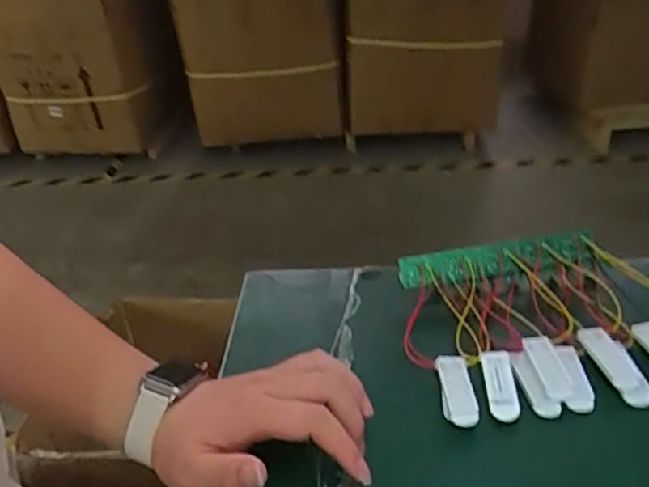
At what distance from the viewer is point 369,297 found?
0.555 meters

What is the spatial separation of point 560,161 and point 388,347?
220.8 cm

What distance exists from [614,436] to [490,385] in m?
0.085

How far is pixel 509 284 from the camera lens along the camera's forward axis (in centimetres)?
56.2

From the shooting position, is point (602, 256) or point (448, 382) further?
point (602, 256)

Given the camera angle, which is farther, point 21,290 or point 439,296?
point 439,296

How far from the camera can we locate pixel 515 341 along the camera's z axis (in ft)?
1.568

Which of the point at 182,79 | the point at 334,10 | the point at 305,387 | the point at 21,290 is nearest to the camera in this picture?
the point at 305,387

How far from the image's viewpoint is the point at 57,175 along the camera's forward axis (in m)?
2.568

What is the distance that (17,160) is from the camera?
101.68 inches

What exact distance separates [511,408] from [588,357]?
3.31 inches

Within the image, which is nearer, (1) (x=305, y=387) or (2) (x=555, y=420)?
(1) (x=305, y=387)

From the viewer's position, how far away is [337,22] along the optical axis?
2321 millimetres

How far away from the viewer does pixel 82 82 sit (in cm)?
235.6

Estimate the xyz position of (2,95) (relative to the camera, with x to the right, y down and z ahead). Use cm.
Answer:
(-126.2, -58.1, 245.9)

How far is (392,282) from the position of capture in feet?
1.814

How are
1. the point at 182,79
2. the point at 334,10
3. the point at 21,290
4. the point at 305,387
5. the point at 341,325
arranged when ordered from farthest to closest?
the point at 182,79, the point at 334,10, the point at 341,325, the point at 21,290, the point at 305,387

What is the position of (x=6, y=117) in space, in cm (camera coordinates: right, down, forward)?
(-126.8, -50.2, 250.9)

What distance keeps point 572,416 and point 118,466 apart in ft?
1.526

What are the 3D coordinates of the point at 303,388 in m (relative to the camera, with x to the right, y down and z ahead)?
(-0.013, 0.089, 0.386)

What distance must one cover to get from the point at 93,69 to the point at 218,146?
0.537m

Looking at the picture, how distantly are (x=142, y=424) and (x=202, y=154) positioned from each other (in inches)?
88.49

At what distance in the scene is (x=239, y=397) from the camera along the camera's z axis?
15.23 inches
